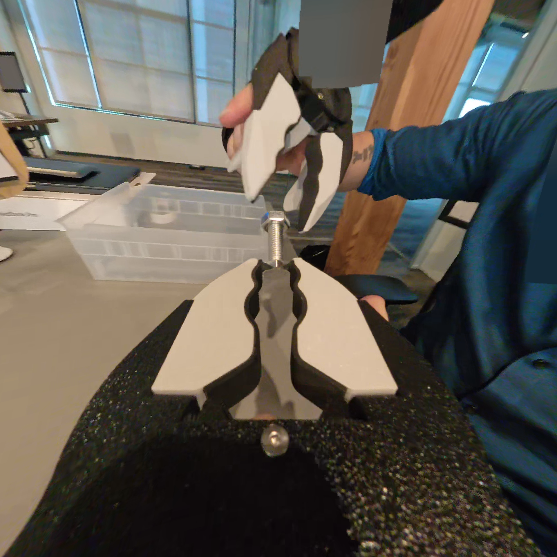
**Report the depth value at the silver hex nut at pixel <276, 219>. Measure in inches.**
5.7 inches

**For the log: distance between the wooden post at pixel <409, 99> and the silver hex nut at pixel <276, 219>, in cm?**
83.4 centimeters

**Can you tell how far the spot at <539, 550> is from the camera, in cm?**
26.1 centimeters

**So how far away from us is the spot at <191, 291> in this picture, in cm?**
37.9 centimeters

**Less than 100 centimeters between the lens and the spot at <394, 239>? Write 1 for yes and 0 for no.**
0

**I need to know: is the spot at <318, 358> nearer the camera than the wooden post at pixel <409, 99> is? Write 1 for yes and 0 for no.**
1

